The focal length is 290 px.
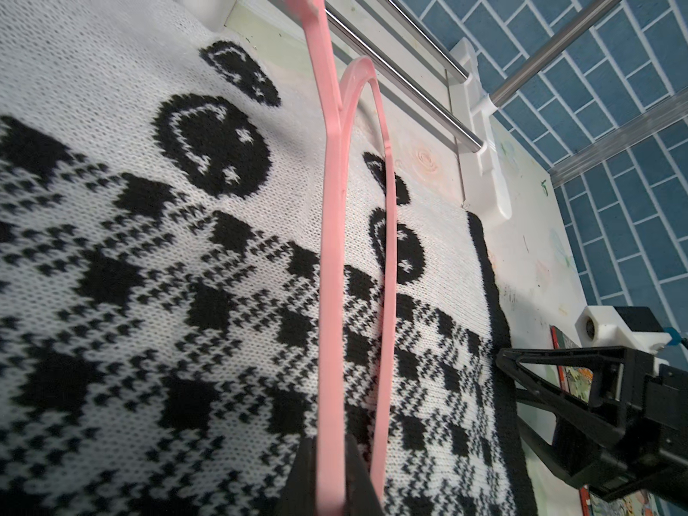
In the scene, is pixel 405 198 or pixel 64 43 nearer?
pixel 64 43

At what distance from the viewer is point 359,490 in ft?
0.21

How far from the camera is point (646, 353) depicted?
0.21 meters

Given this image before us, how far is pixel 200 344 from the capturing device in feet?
0.42

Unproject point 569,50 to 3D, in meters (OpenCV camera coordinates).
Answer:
(0.419, -0.360, 0.586)

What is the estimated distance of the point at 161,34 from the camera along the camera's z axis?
0.594 ft

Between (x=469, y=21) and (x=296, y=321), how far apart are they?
0.63 m

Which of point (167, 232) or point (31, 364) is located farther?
point (167, 232)

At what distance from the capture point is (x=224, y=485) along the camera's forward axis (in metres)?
0.11

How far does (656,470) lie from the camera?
174 mm

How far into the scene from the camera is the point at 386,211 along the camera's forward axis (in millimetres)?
239

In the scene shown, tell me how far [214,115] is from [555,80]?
2.366ft

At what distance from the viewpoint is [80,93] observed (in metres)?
0.14

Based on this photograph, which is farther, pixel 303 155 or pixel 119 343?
pixel 303 155

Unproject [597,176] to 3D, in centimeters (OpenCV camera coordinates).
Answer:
(57.0, -17.0, 69.7)

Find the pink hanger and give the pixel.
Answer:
(331, 268)

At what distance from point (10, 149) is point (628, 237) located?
33.25 inches

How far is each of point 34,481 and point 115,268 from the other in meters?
0.07
